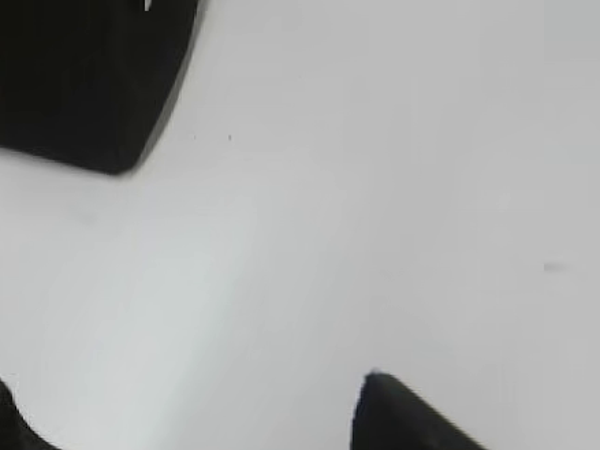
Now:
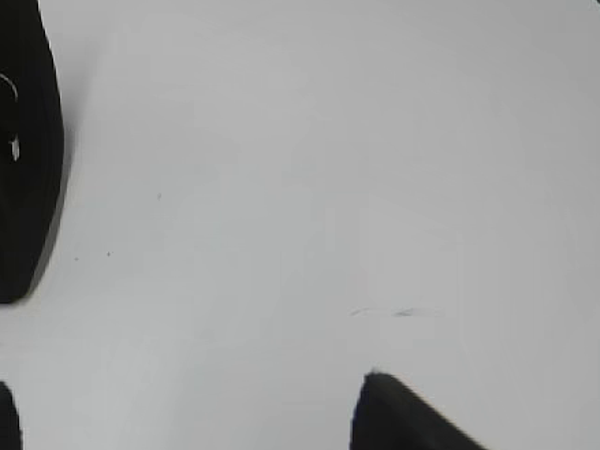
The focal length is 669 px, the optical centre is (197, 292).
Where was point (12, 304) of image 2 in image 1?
[117, 176]
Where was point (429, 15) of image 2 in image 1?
out of view
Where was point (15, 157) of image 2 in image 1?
[146, 7]
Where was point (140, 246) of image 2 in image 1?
[262, 135]
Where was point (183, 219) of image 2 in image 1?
[316, 111]
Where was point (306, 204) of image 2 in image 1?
[462, 116]
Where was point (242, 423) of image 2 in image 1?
[338, 352]
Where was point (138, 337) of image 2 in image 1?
[243, 237]
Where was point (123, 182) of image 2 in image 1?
[257, 55]
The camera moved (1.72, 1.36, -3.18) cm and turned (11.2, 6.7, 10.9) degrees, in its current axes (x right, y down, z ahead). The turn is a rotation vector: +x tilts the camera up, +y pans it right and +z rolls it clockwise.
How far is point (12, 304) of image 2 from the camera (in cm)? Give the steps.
Match in image 1: (117, 176)
Lens distortion: small
Without the rotation = (117, 176) rotated by (-11.2, -6.7, -10.9) degrees = (29, 331)
Parallax in y = 331 − 304 = 27 px
Pixels from centre = 331 − 292 = 39 px
Depth = (focal length × move down − pixels from centre × move ahead) / parallax = (669 × 1.36 − 39 × (-3.18)) / 27 = (909.84 − (-124.02)) / 27 = 1033.86 / 27 = 38.3 cm
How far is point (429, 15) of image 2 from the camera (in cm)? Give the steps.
Match in image 1: out of view, so can't triangulate
Depth by eye ≈ 55.9 cm
